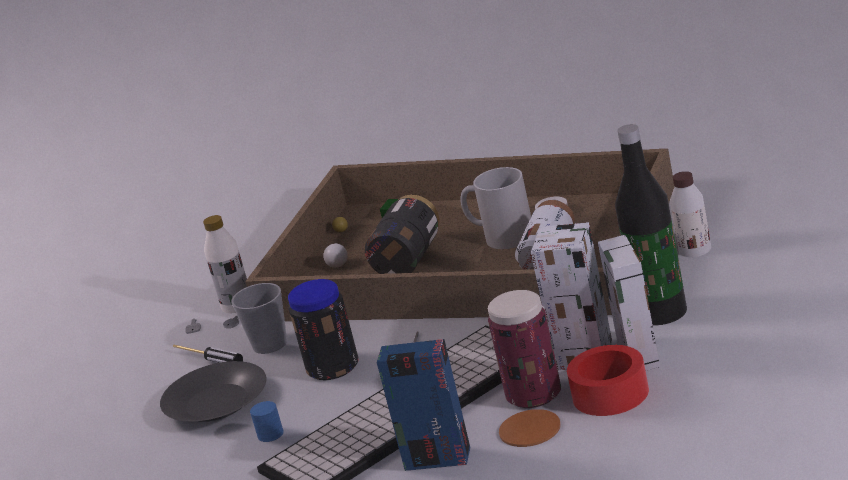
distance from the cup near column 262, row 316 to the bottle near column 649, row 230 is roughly 62 centimeters
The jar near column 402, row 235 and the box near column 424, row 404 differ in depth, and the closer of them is the box.
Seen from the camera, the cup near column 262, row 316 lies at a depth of 304 centimeters.
